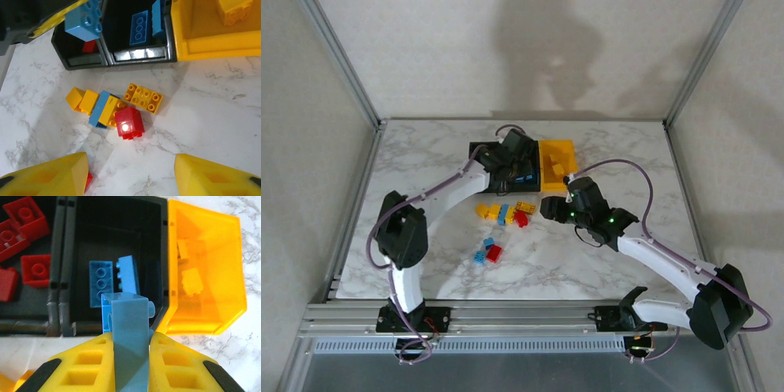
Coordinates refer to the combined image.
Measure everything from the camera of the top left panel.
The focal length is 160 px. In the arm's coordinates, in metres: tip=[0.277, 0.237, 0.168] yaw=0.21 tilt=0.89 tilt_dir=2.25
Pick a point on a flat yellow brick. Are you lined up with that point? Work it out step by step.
Flat yellow brick: at (143, 97)
Where the gripper would land if lowered vertically: (185, 158)
Offset right in the image ≈ -0.050 m
Offset up in the image ≈ 0.089 m
Image right, in the arm's axes = (cos(yaw), sin(yaw)) = (cos(0.21), sin(0.21)) = (0.978, 0.208)
Image up, in the arm's axes = (-sin(yaw), cos(yaw)) = (-0.208, 0.978)
Move = offset right · image right + offset up · image up = -0.050 · (0.978, 0.208) + 0.089 · (-0.208, 0.978) = (-0.067, 0.077) m
Target = tip + move = (0.277, 0.237) + (-0.067, 0.077) = (0.210, 0.314) m
Length of the move = √((-0.067)² + 0.077²) = 0.102 m
Lined up (within 0.02 m)? 0.102 ≥ 0.02, so no
